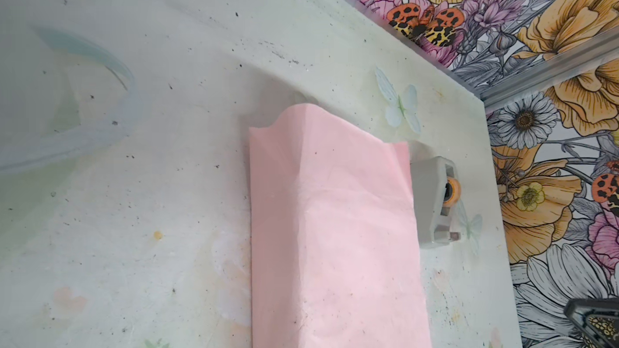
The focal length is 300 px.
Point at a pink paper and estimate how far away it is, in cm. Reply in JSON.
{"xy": [340, 326], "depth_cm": 20.9}
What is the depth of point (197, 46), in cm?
25.7
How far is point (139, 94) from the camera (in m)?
0.22
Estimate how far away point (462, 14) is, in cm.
50.3
